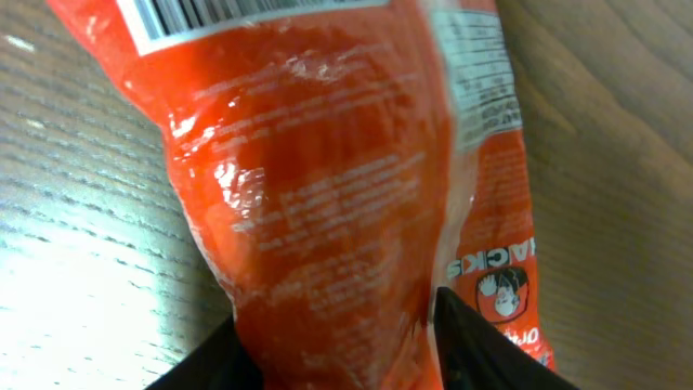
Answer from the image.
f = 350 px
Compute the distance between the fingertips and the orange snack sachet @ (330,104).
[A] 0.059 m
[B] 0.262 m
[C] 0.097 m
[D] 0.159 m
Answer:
A
